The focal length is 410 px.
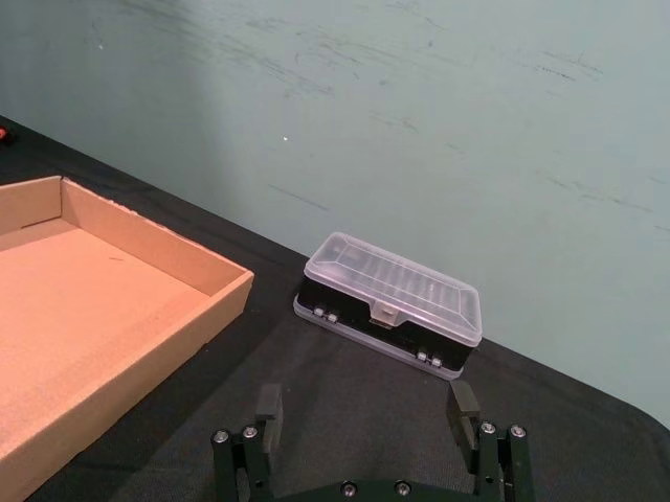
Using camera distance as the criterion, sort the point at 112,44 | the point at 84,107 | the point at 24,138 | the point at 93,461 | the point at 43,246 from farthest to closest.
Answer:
the point at 84,107, the point at 112,44, the point at 24,138, the point at 43,246, the point at 93,461

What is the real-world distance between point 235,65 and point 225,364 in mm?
559

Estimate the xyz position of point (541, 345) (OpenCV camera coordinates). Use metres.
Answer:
(0.340, 0.154, 0.672)

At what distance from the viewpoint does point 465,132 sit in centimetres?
59.7

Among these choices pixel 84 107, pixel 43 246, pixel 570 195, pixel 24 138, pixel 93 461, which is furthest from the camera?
pixel 84 107

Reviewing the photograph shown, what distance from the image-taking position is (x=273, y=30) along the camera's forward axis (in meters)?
0.64

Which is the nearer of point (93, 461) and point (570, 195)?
point (93, 461)

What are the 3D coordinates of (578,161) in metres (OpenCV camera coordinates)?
(0.333, -0.123, 0.559)

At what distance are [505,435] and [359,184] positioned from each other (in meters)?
0.57

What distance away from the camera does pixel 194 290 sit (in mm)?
346

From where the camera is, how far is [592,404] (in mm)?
380

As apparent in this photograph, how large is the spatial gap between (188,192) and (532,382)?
2.201ft

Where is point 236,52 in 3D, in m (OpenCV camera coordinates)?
(-0.161, -0.327, 0.671)

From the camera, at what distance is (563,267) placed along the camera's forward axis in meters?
0.61

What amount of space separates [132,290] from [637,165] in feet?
2.02

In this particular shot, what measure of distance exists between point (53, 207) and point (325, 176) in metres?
0.42

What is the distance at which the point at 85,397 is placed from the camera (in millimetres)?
187

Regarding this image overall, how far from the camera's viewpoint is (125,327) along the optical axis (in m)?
0.29

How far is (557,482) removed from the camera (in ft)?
0.95

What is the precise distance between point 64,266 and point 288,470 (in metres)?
0.23

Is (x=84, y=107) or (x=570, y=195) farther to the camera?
(x=84, y=107)

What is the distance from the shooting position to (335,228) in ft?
2.38

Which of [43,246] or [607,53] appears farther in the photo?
[607,53]
